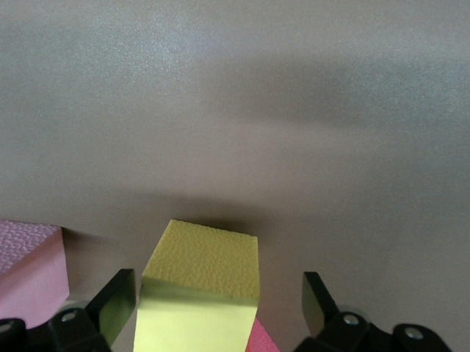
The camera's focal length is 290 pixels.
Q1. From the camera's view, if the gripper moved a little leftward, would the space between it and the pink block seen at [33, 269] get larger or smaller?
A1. smaller

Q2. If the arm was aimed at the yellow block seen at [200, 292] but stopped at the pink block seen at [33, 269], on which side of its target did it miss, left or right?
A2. left

